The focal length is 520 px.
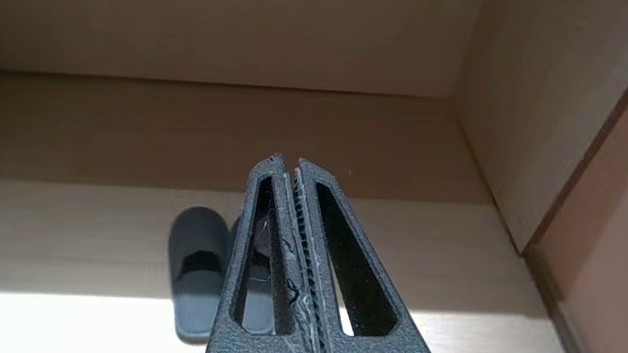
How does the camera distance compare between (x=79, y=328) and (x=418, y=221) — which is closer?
(x=79, y=328)

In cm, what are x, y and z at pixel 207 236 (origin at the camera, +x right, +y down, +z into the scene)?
(-18.4, 10.2, 86.8)

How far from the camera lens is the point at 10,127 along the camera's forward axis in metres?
1.08

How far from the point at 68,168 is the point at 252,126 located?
41.8 cm

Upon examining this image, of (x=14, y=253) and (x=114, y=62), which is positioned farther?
(x=114, y=62)

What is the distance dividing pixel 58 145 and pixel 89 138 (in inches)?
2.61

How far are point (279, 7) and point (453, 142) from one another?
1.677ft

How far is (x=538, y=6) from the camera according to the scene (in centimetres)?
100.7

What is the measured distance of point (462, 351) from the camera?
2.788 ft

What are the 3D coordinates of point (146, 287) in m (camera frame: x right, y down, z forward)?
(-0.285, 0.187, 0.844)

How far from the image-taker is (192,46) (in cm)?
123.7

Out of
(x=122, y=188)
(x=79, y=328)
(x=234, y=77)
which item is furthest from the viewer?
(x=234, y=77)

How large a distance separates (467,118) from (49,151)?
37.45 inches

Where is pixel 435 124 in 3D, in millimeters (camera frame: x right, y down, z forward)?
(288, -125, 1303)

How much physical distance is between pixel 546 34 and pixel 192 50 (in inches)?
29.73

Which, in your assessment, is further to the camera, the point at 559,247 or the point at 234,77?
the point at 234,77

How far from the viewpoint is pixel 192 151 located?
1.11 metres

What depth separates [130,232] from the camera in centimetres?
92.2

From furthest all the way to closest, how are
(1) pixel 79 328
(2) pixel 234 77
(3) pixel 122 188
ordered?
(2) pixel 234 77 → (3) pixel 122 188 → (1) pixel 79 328

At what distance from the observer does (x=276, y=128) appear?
47.59 inches

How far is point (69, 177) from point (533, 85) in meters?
0.91

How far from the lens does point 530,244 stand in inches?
38.88

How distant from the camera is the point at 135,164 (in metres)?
1.06
